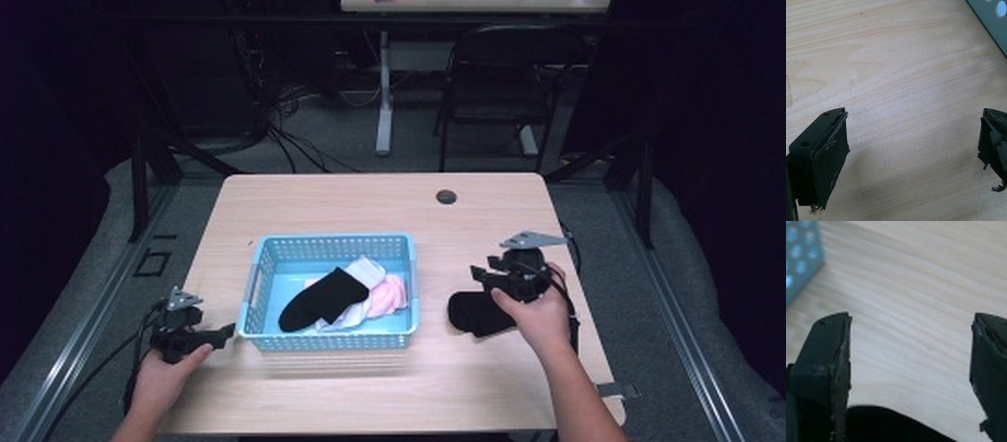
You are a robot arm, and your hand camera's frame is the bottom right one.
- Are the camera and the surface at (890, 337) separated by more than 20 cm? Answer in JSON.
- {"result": true}
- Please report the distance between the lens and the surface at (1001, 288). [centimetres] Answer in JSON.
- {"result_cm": 27.2}
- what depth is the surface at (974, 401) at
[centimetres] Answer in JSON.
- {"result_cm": 22.6}
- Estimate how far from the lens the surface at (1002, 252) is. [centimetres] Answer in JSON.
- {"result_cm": 29.0}
